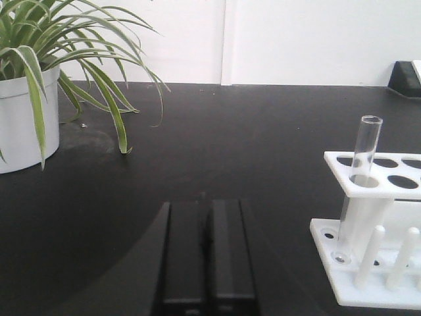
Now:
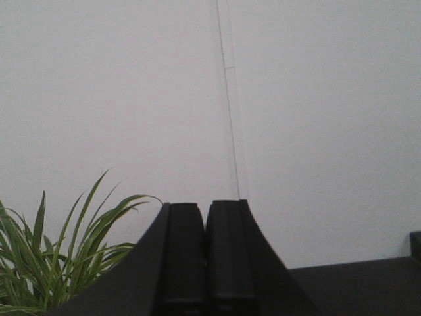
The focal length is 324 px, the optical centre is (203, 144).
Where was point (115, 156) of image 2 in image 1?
out of view
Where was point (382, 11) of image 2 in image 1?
out of view
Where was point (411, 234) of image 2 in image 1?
[396, 62]
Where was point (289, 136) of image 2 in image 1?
out of view
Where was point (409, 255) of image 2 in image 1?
[387, 84]
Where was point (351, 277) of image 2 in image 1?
[326, 93]
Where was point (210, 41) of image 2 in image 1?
out of view
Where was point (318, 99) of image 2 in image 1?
out of view
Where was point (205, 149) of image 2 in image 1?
out of view
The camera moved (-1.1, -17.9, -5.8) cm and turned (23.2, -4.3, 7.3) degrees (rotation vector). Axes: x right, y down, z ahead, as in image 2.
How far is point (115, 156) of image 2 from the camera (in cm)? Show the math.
Match in image 1: out of view, so can't triangulate
Depth ≈ 87.5 cm
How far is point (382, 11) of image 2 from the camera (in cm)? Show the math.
Match in image 1: out of view, so can't triangulate
Depth ≈ 86.1 cm
